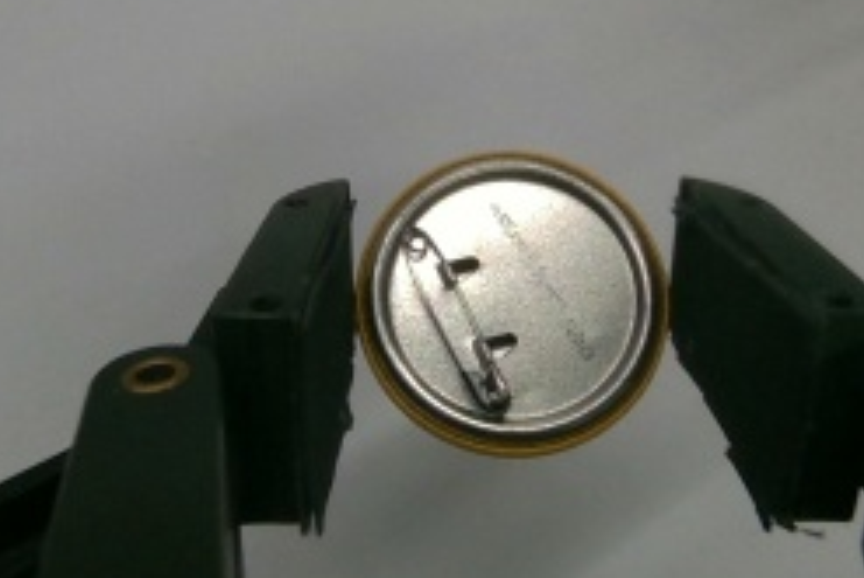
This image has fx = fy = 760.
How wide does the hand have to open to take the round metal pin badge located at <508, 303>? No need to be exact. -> Maybe 4cm.
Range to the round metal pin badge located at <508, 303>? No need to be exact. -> About 9cm from the camera.
